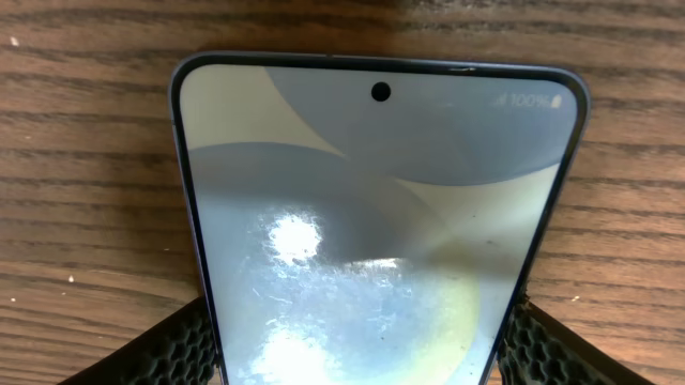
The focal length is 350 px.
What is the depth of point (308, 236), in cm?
7.7
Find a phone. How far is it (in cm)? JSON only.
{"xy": [375, 167], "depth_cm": 7.0}
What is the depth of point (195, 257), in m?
0.088
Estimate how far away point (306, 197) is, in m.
0.073
